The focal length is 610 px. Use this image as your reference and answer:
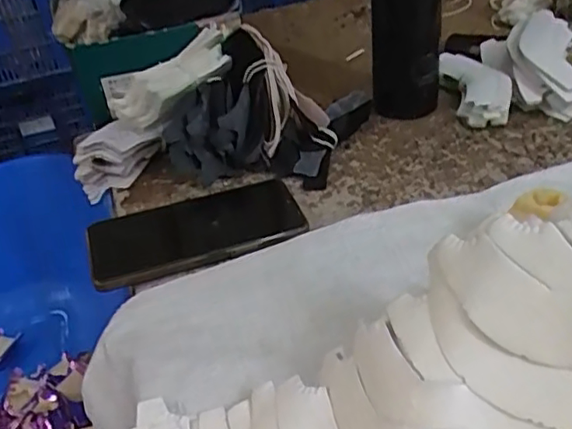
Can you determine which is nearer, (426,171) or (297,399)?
(297,399)

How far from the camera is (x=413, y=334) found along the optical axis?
11.18 inches

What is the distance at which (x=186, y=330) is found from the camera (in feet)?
1.293

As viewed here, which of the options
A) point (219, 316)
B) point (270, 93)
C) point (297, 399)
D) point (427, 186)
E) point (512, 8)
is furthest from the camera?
point (512, 8)

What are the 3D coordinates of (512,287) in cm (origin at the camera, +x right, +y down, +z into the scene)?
(9.8, 3.1, 26.4)

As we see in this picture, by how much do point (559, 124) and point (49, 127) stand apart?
1.528 meters

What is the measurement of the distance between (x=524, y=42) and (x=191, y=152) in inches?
14.00

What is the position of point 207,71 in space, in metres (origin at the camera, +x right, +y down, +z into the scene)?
(-0.074, -0.135, 0.578)

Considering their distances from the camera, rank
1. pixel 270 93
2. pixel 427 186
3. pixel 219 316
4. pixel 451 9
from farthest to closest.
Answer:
pixel 451 9
pixel 270 93
pixel 427 186
pixel 219 316

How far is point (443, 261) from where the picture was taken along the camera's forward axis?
29.4 centimetres

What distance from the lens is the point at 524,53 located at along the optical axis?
0.605 m

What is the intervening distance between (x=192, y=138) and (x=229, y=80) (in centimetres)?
8.5

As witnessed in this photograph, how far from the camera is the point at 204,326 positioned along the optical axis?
0.392 metres

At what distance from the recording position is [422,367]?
26.9 centimetres

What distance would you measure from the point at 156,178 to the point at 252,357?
24.2cm

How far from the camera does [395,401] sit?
27.3 centimetres

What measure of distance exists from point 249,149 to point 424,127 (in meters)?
0.182

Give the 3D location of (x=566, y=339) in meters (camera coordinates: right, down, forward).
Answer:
(0.113, 0.050, 0.248)

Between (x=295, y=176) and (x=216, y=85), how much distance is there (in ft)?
0.399

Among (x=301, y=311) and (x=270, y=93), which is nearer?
(x=301, y=311)

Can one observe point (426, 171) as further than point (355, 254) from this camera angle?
Yes

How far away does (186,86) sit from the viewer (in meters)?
0.569

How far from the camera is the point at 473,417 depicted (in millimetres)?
256
